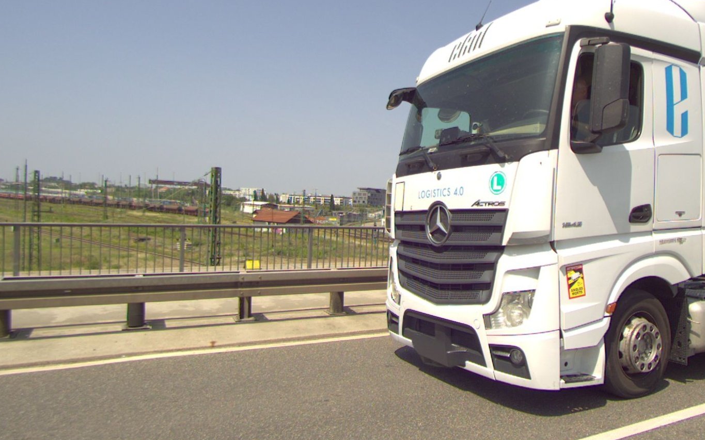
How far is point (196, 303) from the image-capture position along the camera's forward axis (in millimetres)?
7298

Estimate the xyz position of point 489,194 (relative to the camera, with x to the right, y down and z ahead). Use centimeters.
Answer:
(135, -24, 491)

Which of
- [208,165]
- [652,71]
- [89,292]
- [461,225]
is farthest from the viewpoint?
[208,165]

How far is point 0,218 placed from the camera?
808 cm

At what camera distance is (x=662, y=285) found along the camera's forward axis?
4.42 meters

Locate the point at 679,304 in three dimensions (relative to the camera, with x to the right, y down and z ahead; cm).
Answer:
(312, 78, 459)

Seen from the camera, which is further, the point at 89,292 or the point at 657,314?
the point at 89,292

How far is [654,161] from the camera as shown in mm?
4289

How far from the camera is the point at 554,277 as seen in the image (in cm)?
427

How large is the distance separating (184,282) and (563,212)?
14.7 ft

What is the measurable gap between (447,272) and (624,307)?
79.0 inches

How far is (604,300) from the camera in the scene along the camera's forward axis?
13.1ft

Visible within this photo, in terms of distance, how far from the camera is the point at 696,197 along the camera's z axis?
4567mm

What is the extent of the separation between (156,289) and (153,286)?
6 cm

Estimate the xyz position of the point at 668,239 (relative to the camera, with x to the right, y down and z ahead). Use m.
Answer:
(2.87, 0.17, 4.39)

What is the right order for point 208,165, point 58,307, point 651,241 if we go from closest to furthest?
1. point 651,241
2. point 58,307
3. point 208,165

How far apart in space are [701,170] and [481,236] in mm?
2184

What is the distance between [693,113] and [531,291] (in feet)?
7.43

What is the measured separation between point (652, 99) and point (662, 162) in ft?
2.08

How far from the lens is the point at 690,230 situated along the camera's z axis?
4.54 meters

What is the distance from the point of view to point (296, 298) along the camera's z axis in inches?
306

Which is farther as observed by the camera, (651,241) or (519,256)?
(519,256)

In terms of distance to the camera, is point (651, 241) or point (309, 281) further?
point (309, 281)
